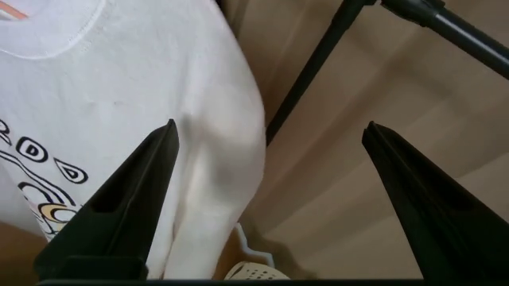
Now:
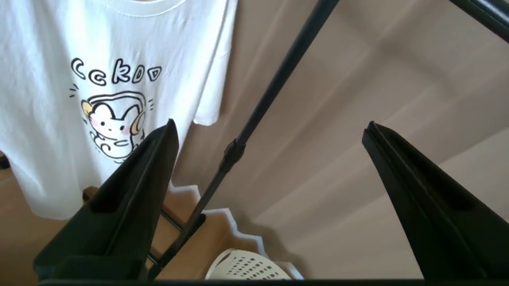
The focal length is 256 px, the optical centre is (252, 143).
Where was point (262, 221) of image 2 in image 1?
[274, 236]
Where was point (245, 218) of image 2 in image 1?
[256, 233]
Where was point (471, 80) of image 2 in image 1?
[479, 98]
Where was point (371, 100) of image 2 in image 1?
[380, 117]
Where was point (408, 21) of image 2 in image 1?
[414, 43]
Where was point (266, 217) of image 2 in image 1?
[277, 232]
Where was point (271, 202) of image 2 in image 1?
[282, 218]
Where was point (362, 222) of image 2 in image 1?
[375, 238]
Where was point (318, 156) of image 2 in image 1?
[329, 171]
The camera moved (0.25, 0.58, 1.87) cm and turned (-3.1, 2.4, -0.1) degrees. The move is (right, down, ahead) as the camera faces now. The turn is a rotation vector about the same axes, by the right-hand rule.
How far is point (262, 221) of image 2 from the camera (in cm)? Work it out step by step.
In image 1: (274, 236)
Lens distortion: small
Without the rotation = (274, 236) rotated by (3.1, -2.4, 0.1) degrees = (263, 220)
Shift in x = 263 − 262 = 1 px, too small to triangulate
Depth by eye ≈ 110.1 cm
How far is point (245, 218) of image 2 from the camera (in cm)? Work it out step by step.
In image 1: (256, 233)
Lens distortion: small
Without the rotation = (256, 233) rotated by (3.1, -2.4, 0.1) degrees = (245, 218)
Shift in x = 245 − 245 = 0 px, too small to triangulate
Depth by eye ≈ 116.5 cm
